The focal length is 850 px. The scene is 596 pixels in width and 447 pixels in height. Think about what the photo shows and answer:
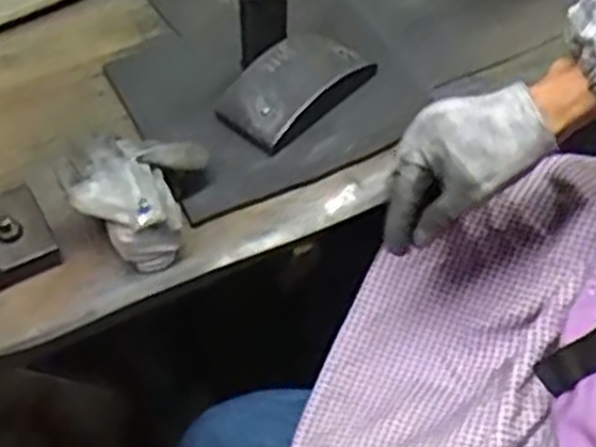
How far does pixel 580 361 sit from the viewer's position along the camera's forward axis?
520mm

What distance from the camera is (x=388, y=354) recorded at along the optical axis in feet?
2.162

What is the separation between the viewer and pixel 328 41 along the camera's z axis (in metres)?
0.665

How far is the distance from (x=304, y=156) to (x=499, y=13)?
24.8cm

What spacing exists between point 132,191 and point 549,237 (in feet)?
1.034

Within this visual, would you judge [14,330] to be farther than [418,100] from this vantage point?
No

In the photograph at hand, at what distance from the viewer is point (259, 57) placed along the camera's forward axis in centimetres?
63.5

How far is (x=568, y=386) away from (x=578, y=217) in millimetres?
155

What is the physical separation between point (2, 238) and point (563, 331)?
1.254 ft

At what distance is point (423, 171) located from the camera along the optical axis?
552mm

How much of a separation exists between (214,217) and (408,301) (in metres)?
0.177

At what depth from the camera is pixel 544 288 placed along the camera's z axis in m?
0.626

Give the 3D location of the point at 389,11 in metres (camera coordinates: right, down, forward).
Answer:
(0.079, -0.182, 0.736)

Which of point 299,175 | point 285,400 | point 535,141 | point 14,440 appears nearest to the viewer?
point 535,141

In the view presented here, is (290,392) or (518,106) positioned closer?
(518,106)

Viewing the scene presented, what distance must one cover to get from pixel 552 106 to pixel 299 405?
30.5 centimetres

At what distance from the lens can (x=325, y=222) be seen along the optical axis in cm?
61.2

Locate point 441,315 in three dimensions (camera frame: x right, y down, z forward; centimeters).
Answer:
(11.3, 7.2, 66.3)

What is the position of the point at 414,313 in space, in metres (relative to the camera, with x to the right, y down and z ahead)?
(0.092, 0.071, 0.668)

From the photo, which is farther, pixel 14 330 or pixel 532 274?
pixel 532 274

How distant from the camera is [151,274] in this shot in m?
0.561

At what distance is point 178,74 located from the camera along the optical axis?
2.222 feet

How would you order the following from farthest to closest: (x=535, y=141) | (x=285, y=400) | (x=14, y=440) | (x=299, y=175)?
(x=14, y=440)
(x=285, y=400)
(x=299, y=175)
(x=535, y=141)
